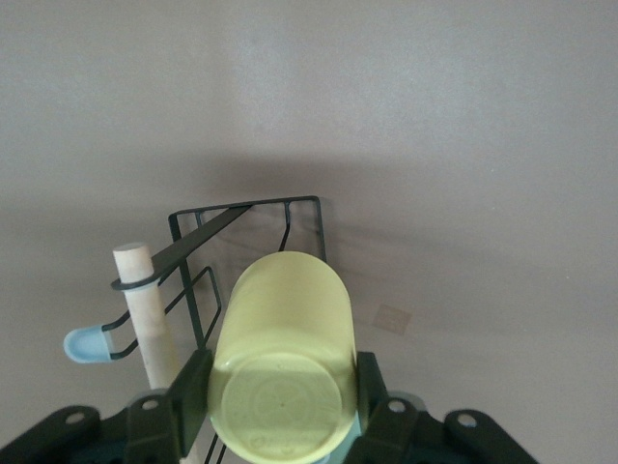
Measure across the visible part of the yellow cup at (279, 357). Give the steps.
Physical size ≈ 5.4 cm
Edges: (214, 357), (354, 357)
Size in pixels = 354 − 214 = 140 px
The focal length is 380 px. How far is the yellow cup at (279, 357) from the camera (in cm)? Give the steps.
Depth = focal length × physical size ÷ size in pixels = 380 × 5.4 ÷ 140 = 14.7 cm
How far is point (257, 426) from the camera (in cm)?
13.9
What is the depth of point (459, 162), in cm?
29.5
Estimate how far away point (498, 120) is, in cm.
28.4
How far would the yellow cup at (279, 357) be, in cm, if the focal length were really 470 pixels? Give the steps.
Depth = focal length × physical size ÷ size in pixels = 470 × 5.4 ÷ 140 = 18.1 cm
